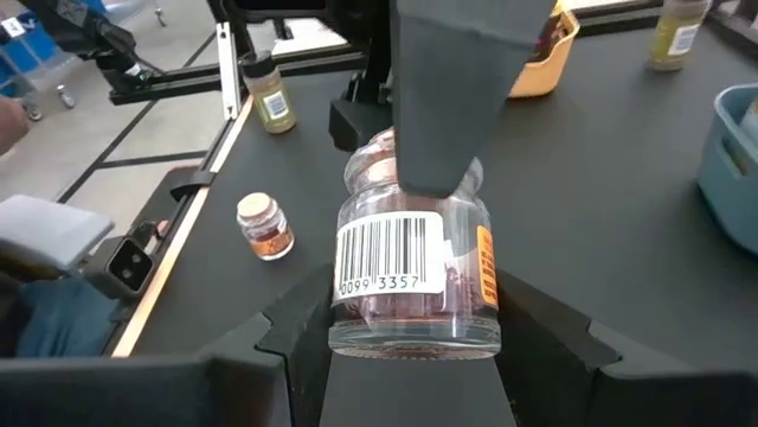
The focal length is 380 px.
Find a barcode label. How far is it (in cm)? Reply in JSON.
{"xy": [381, 272], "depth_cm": 8.2}
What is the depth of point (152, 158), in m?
2.182
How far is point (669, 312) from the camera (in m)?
0.280
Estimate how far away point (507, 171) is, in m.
0.415
